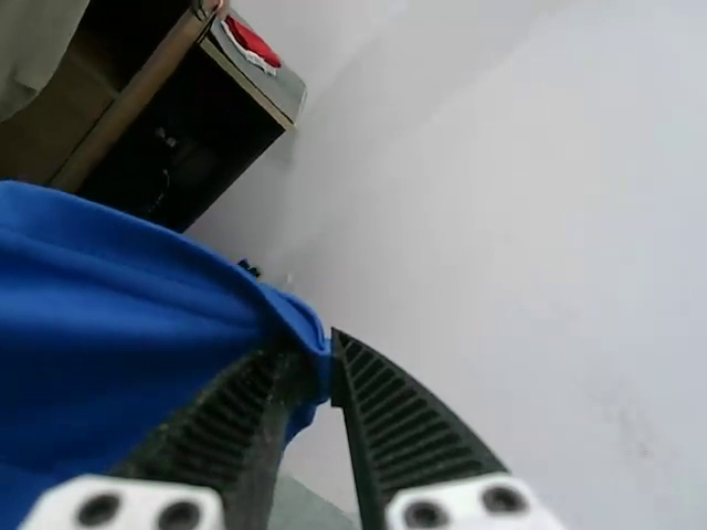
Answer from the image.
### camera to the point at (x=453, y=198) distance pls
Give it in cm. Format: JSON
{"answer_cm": 85.5}

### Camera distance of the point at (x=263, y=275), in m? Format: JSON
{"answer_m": 1.166}

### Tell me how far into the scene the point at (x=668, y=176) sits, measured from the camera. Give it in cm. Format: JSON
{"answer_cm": 60.9}

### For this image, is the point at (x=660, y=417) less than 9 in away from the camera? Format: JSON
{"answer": false}

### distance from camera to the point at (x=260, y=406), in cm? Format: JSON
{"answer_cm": 10.2}

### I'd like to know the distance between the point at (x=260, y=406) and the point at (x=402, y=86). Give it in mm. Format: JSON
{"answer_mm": 1089}

